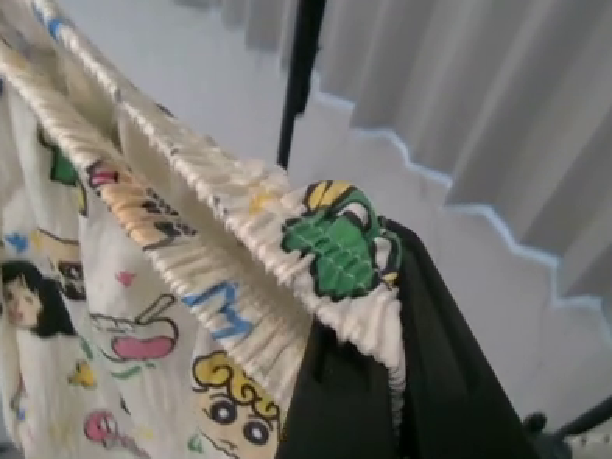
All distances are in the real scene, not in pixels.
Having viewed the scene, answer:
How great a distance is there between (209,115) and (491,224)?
92.9cm

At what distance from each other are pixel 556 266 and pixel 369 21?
0.903m

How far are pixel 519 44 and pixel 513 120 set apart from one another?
18.9 centimetres

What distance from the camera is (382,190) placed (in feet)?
4.940

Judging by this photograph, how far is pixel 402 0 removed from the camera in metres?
1.369

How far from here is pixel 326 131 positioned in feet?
5.381

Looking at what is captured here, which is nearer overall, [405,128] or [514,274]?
[514,274]

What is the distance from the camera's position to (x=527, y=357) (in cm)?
120.4

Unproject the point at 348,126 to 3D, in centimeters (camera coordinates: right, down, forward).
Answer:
(14.3, -33.8, 167.1)

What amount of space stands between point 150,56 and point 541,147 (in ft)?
4.204

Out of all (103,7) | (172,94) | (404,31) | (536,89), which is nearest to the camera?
(536,89)

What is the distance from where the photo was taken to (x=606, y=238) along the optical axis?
3.906ft

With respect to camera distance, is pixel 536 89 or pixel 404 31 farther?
pixel 404 31

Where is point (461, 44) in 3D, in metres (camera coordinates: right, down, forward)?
(0.407, -0.481, 1.296)

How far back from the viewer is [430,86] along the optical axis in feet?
4.719

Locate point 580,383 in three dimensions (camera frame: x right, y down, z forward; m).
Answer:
(0.677, 0.381, 1.175)

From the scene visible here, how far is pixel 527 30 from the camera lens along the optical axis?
1154 mm

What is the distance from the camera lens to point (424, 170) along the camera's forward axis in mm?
1575

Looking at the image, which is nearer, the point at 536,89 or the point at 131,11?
the point at 536,89

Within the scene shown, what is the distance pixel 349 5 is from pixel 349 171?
19.54 inches

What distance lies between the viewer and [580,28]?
107.4 cm

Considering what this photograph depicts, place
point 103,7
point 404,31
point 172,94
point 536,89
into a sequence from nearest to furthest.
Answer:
point 536,89, point 404,31, point 172,94, point 103,7

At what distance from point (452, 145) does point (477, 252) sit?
330mm
